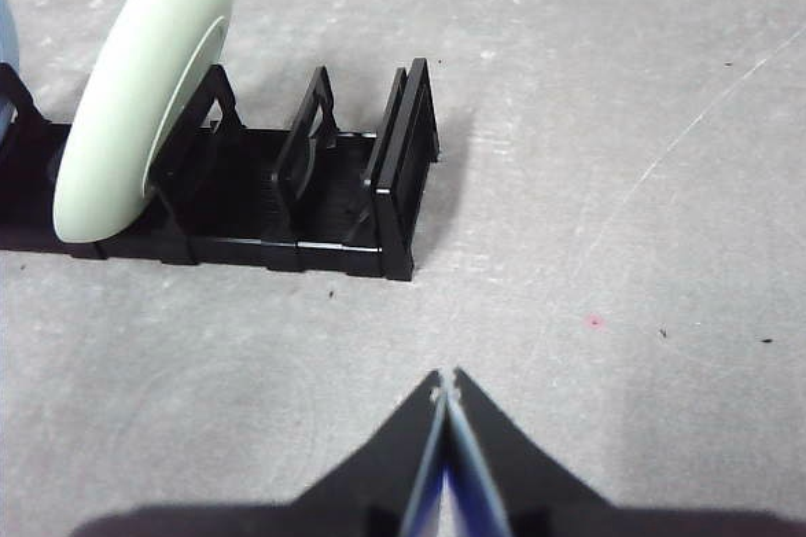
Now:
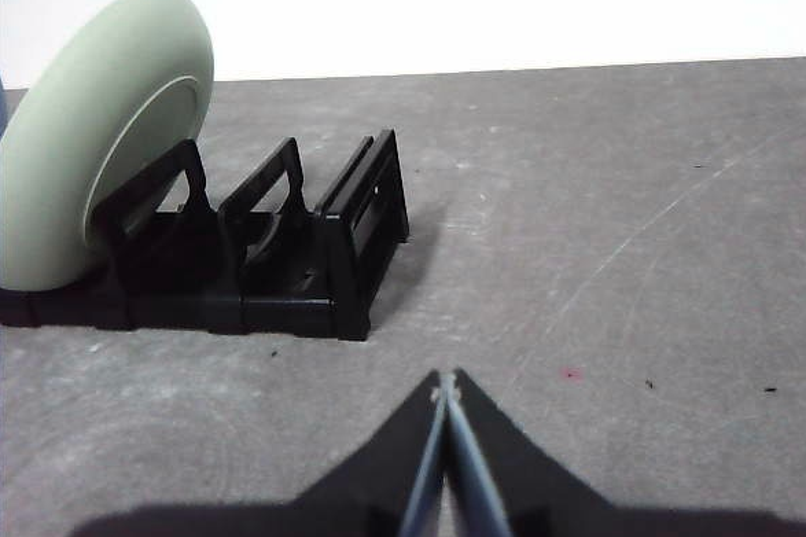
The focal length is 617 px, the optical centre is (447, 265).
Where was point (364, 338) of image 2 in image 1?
[410, 278]
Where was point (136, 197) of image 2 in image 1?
[182, 146]
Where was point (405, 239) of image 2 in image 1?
[436, 158]
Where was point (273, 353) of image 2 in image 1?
[331, 293]
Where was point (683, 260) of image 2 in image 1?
[703, 191]
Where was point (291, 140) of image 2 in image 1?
[322, 69]
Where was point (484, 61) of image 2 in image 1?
out of view
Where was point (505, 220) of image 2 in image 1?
[533, 134]
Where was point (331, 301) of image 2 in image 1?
[379, 249]
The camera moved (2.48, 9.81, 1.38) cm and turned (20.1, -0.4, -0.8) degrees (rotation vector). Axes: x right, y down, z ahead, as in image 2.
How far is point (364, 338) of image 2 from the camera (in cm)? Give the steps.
In image 1: (410, 278)
Lens distortion: small
Without the rotation = (410, 278) rotated by (-20.1, 0.4, 0.8) degrees = (410, 505)
Parallax in y = 505 - 338 = 167 px
Pixels from centre = 505 - 265 = 240 px
Depth = (focal length * move down - pixels from centre * move ahead) / parallax = (617 * 9.81 - 240 * 1.38) / 167 = (6052.77 - 331.2) / 167 = 5721.57 / 167 = 34.3 cm
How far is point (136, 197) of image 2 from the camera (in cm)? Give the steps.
In image 1: (182, 146)
Lens distortion: small
Without the rotation = (182, 146) rotated by (-20.1, 0.4, 0.8) degrees = (189, 361)
Parallax in y = 361 - 197 = 164 px
Pixels from centre = 361 - 265 = 96 px
Depth = (focal length * move down - pixels from centre * move ahead) / parallax = (617 * 9.81 - 96 * 1.38) / 164 = (6052.77 - 132.48) / 164 = 5920.29 / 164 = 36.1 cm
